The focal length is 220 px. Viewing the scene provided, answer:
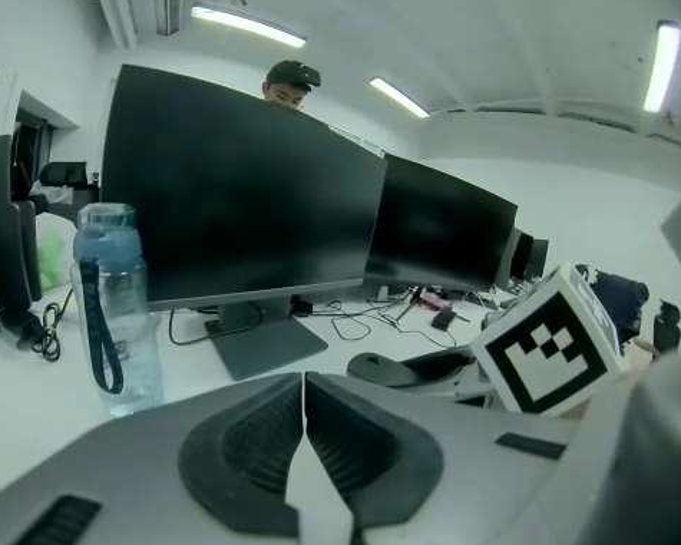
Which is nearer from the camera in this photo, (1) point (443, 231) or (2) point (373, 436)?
(2) point (373, 436)

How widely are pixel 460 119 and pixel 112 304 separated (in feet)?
16.325

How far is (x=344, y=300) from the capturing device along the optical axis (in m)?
0.717

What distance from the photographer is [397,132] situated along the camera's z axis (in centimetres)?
362.1

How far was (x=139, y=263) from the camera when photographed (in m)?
0.159

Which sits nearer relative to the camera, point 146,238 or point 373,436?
point 373,436

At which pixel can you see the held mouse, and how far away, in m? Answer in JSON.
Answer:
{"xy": [393, 367], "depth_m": 0.222}

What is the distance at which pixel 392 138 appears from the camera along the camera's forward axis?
3.587m

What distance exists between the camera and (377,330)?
579 millimetres

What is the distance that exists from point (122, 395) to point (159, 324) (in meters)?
0.245

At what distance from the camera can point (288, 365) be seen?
0.367 metres

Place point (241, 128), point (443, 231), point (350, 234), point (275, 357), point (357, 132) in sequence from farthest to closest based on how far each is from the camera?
point (357, 132), point (443, 231), point (350, 234), point (275, 357), point (241, 128)

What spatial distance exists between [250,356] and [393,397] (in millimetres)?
340

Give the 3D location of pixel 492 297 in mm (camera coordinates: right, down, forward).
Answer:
(933, 152, 1231)

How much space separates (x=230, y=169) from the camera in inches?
9.92

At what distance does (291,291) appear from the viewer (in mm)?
410

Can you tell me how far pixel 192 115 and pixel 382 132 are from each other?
4.036 metres

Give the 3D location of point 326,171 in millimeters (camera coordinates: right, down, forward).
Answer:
(-22, -187, 378)
